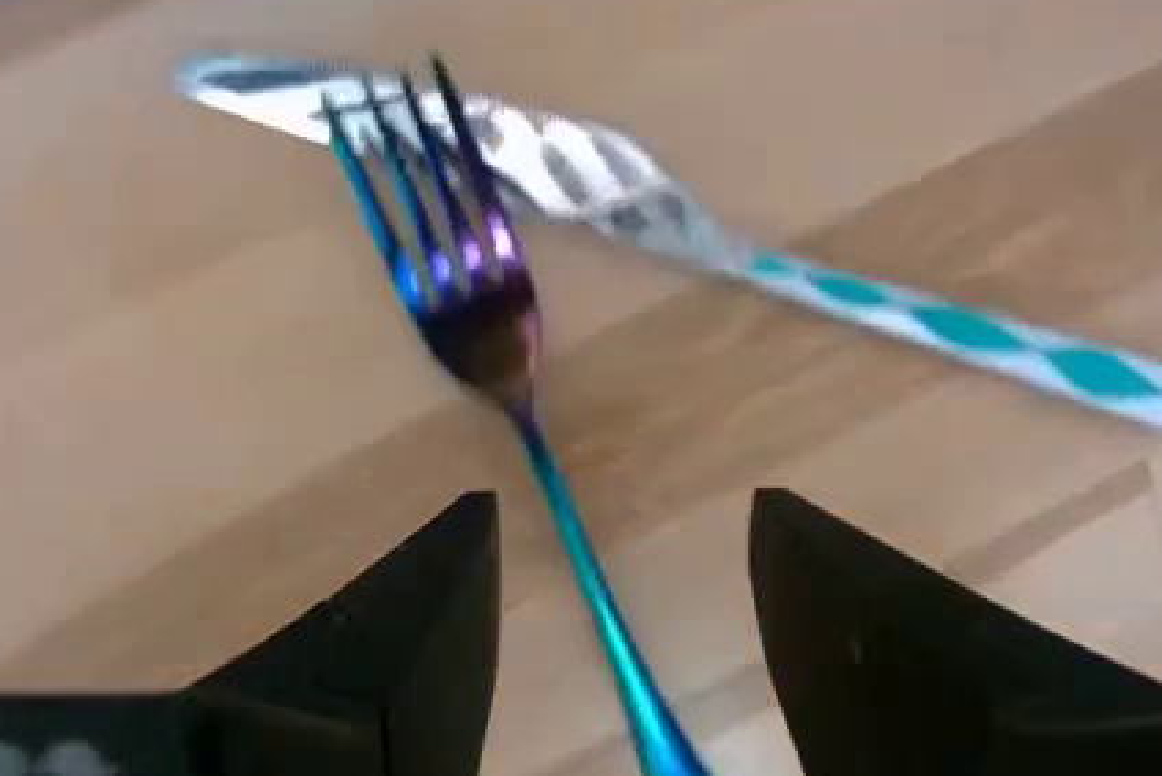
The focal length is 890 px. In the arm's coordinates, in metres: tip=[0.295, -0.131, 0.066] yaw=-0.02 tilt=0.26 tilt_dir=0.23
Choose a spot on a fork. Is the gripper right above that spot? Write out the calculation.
Fork: at (467, 289)
Going straight down, the gripper lands at: (518, 373)
Offset right in the image ≈ -0.009 m
Offset up in the image ≈ 0.017 m
Image right, in the arm's axes = (cos(yaw), sin(yaw)) = (cos(-0.02), sin(-0.02)) = (1.000, -0.020)
Image up, in the arm's axes = (-sin(yaw), cos(yaw)) = (0.020, 1.000)
Move = offset right × image right + offset up × image up = -0.009 × (1.000, -0.020) + 0.017 × (0.020, 1.000) = (-0.009, 0.017) m
Goal = tip + move = (0.295, -0.131) + (-0.009, 0.017) = (0.286, -0.114) m
Length of the move = √((-0.009)² + 0.017²) = 0.019 m
Lined up (within 0.02 m)? 0.019 < 0.02, so yes
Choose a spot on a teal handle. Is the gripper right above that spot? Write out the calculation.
Teal handle: at (1155, 393)
Going straight down, the gripper lands at: (518, 373)
Offset right in the image ≈ 0.142 m
Offset up in the image ≈ -0.011 m
Image right, in the arm's axes = (cos(yaw), sin(yaw)) = (cos(-0.02), sin(-0.02)) = (1.000, -0.020)
Image up, in the arm's axes = (-sin(yaw), cos(yaw)) = (0.020, 1.000)
Move = offset right × image right + offset up × image up = 0.142 × (1.000, -0.020) + (-0.011) × (0.020, 1.000) = (0.142, -0.014) m
Goal = tip + move = (0.295, -0.131) + (0.142, -0.014) = (0.437, -0.145) m
Length of the move = √(0.142² + (-0.014)²) = 0.143 m
Lined up (within 0.02 m)? 0.143 ≥ 0.02, so no
